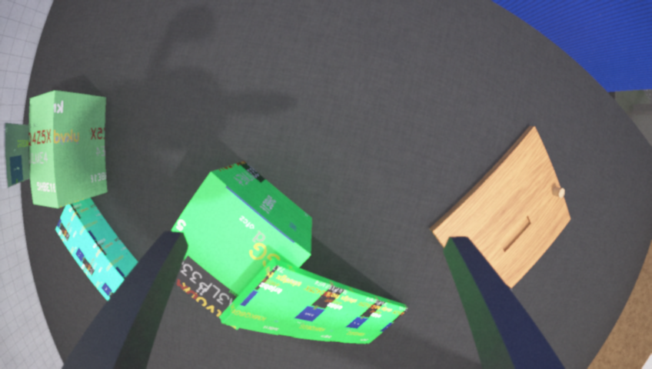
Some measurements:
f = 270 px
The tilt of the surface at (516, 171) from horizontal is 0 degrees.
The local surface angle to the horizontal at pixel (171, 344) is 0 degrees.
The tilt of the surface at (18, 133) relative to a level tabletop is 53 degrees.
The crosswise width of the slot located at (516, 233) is 0.014 meters.
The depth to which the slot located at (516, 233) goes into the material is 0.004 meters.
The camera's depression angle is 80 degrees.
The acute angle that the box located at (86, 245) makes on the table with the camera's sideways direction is 50 degrees.
